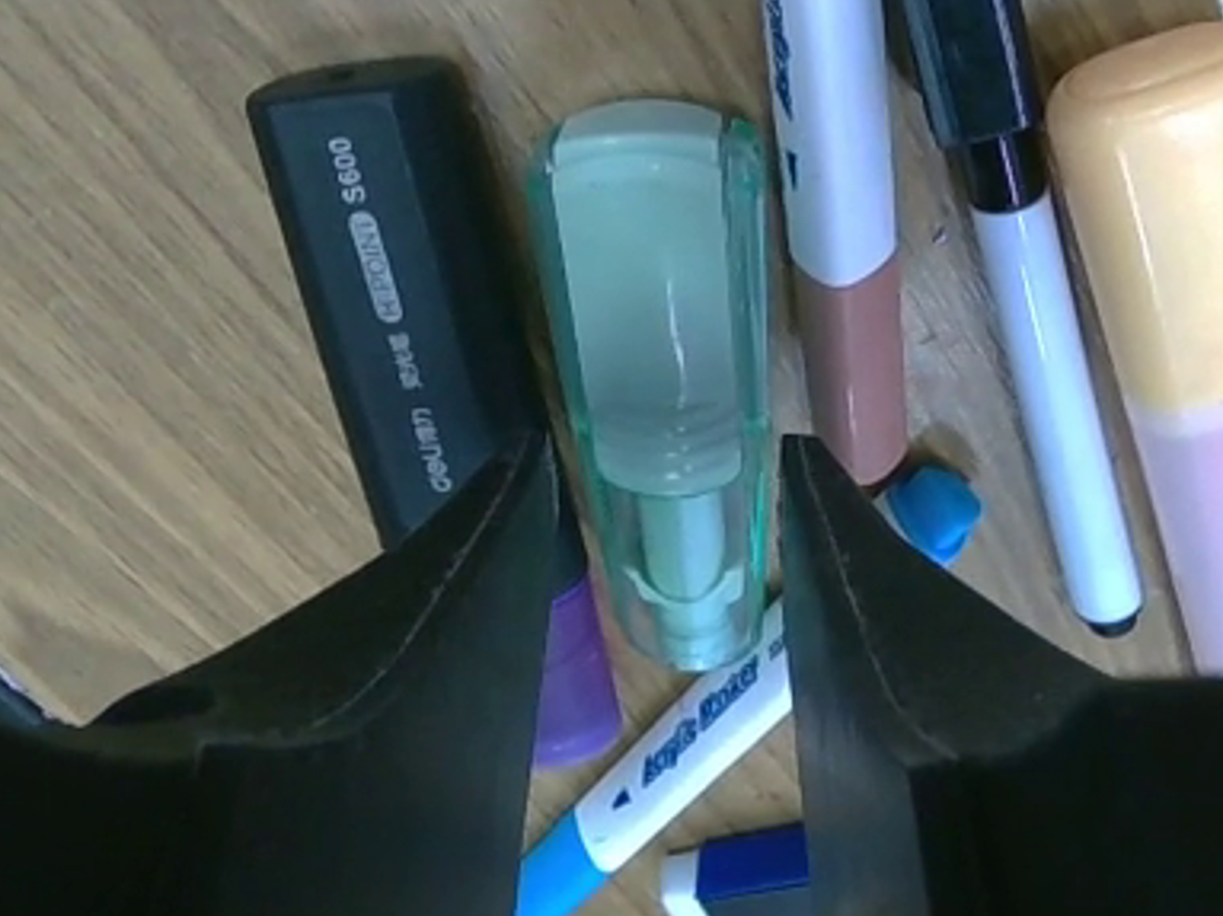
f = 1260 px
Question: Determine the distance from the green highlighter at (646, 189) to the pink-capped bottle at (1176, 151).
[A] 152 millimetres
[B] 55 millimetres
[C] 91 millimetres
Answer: [B]

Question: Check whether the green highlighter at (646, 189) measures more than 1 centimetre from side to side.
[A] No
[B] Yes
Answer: [B]

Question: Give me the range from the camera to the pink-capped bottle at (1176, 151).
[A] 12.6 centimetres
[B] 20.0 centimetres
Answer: [A]

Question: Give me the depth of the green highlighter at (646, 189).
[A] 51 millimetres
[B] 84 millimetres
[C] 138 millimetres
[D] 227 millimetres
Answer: [C]

